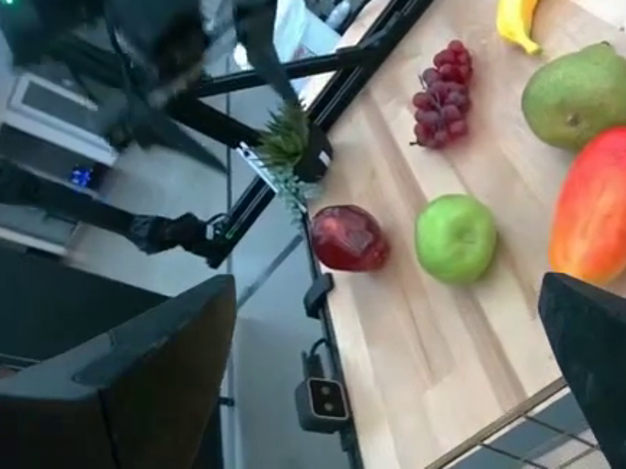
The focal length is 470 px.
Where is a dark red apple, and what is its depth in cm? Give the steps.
Location: (348, 237)
Edges: (312, 238), (385, 238)
Apparent size = 385 - 312 = 73 px
Actual size ~ 8.1 cm
Depth = focal length * actual size / apparent size = 470 * 8.1 / 73 = 52.2 cm
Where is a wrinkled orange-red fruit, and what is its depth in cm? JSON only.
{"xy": [610, 189], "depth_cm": 29.4}
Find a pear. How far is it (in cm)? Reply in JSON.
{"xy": [582, 93], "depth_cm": 33.1}
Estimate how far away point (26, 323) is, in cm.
198.7
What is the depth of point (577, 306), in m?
0.09
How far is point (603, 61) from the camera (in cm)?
33.1
